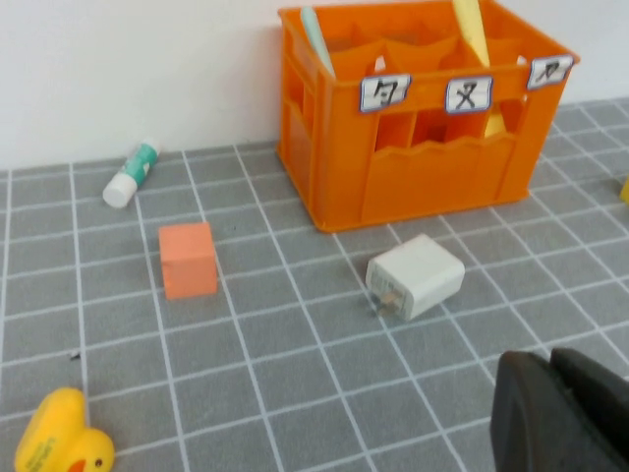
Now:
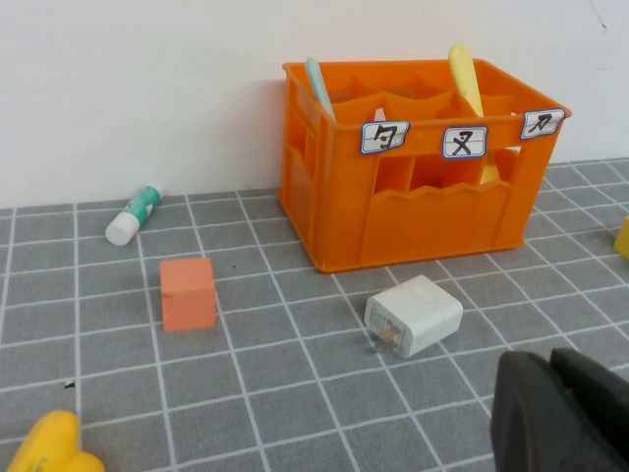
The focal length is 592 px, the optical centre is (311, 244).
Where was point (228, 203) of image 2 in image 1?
[226, 159]
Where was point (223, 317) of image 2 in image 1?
[225, 282]
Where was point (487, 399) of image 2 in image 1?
[488, 361]
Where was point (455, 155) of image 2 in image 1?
[458, 109]
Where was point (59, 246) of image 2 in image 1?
[57, 210]
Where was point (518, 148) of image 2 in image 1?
[524, 97]
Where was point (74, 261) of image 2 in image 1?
[73, 225]
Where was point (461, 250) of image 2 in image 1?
[464, 204]
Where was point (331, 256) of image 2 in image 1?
[332, 215]
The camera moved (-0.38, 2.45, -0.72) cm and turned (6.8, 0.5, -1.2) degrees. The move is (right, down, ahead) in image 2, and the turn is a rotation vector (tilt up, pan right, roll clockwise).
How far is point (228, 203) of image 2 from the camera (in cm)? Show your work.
Match in image 1: (226, 159)
Lens distortion: small
Corrected for the turn = (226, 159) rotated by (-6.8, -0.5, 1.2) degrees = (223, 228)
Parallax in y = 228 - 203 = 25 px
Pixels from centre = 228 - 244 = -16 px
Depth = (focal length * move down - pixels from centre * move ahead) / parallax = (592 * 2.45 - (-16) * (-0.72)) / 25 = (1450.4 - 11.52) / 25 = 1438.88 / 25 = 57.6 cm
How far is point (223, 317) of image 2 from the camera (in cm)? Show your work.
Match in image 1: (225, 282)
Lens distortion: small
Corrected for the turn = (225, 282) rotated by (-6.8, -0.5, 1.2) degrees = (217, 352)
Parallax in y = 352 - 317 = 35 px
Pixels from centre = 352 - 244 = 108 px
Depth = (focal length * move down - pixels from centre * move ahead) / parallax = (592 * 2.45 - 108 * (-0.72)) / 35 = (1450.4 - (-77.76)) / 35 = 1528.16 / 35 = 43.7 cm
